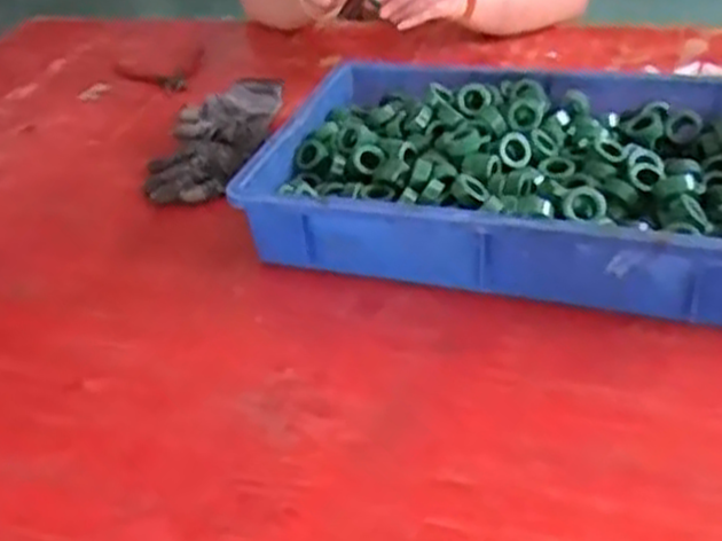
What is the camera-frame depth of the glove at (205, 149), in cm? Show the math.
Opposite edges: (258, 78), (159, 204)
Actual size across the view ≈ 17.9 cm
Size in the image = √((258 − 159)² + (204 − 78)²) = 160 px
Focal length ≈ 920 px
Depth = focal length × actual size / size in the image = 920 × 17.9 / 160 = 102.9 cm
